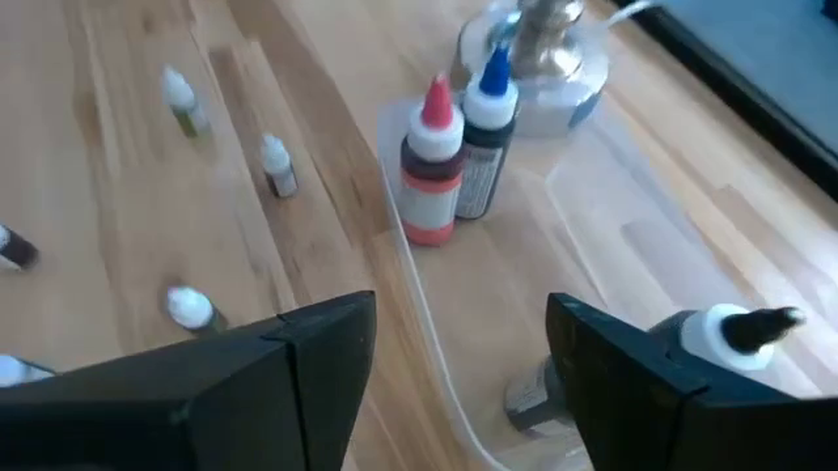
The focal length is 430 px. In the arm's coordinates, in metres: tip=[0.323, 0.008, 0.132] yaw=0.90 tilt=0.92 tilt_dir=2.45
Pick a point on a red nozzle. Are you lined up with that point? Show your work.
Red nozzle: pixel (437, 111)
Where the gripper would land if lowered vertically: (441, 411)
Offset right in the image ≈ -0.005 m
Offset up in the image ≈ 0.119 m
Image right, in the arm's axes = (cos(yaw), sin(yaw)) = (cos(0.90), sin(0.90)) = (0.622, 0.783)
Image up, in the arm's axes = (-sin(yaw), cos(yaw)) = (-0.783, 0.622)
Move = offset right · image right + offset up · image up = -0.005 · (0.622, 0.783) + 0.119 · (-0.783, 0.622) = (-0.096, 0.070) m
Goal = tip + move = (0.323, 0.008) + (-0.096, 0.070) = (0.227, 0.078) m
Length of the move = √((-0.096)² + 0.070²) = 0.119 m
Lined up (within 0.02 m)? 0.119 ≥ 0.02, so no
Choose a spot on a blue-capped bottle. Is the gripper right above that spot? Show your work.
Blue-capped bottle: pixel (490, 98)
Where the gripper would land if lowered vertically: (441, 411)
Offset right in the image ≈ 0.023 m
Offset up in the image ≈ 0.135 m
Image right, in the arm's axes = (cos(yaw), sin(yaw)) = (cos(0.90), sin(0.90)) = (0.622, 0.783)
Image up, in the arm's axes = (-sin(yaw), cos(yaw)) = (-0.783, 0.622)
Move = offset right · image right + offset up · image up = 0.023 · (0.622, 0.783) + 0.135 · (-0.783, 0.622) = (-0.091, 0.102) m
Goal = tip + move = (0.323, 0.008) + (-0.091, 0.102) = (0.232, 0.110) m
Length of the move = √((-0.091)² + 0.102²) = 0.137 m
Lined up (within 0.02 m)? 0.137 ≥ 0.02, so no
